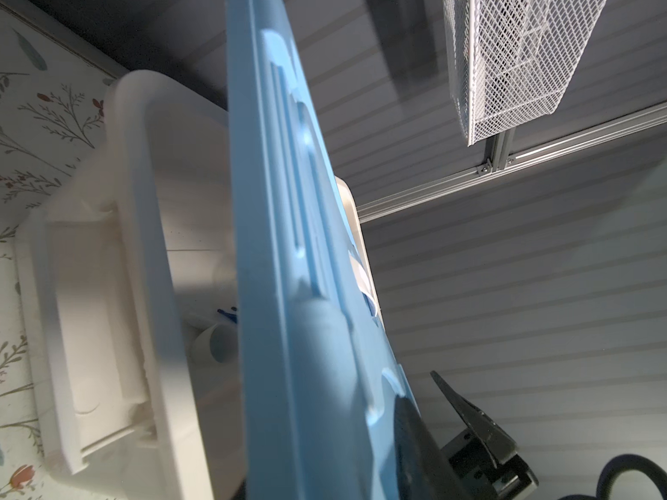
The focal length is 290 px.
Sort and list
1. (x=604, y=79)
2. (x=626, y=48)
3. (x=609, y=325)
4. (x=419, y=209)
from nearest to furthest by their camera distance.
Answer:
(x=626, y=48) → (x=604, y=79) → (x=609, y=325) → (x=419, y=209)

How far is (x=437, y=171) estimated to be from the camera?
74.7 centimetres

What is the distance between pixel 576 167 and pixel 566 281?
26.0 cm

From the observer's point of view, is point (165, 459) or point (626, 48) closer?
point (165, 459)

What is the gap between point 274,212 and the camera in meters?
0.072

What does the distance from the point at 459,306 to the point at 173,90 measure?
0.744 metres

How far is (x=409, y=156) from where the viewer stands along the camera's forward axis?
653mm

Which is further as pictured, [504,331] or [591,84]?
[504,331]

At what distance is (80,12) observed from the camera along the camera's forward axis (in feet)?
1.009

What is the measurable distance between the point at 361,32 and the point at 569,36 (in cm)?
22.4

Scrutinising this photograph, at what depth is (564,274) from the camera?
64.7 centimetres

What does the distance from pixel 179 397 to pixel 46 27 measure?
1.192 ft

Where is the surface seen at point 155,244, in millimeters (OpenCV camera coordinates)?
(-80, -2, 135)

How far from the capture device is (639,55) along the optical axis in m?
0.457

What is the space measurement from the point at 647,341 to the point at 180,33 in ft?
3.133

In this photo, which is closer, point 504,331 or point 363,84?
point 363,84

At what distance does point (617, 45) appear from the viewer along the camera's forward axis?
16.97 inches

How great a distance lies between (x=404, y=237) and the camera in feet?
2.733

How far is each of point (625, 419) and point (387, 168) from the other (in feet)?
2.329

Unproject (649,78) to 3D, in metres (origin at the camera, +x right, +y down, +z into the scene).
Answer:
(0.594, -0.301, 0.513)

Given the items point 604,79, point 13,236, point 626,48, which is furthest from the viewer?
point 604,79

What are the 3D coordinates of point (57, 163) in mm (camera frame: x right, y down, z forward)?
(-237, -70, 261)

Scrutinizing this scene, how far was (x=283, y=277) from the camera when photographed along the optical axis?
0.221 ft
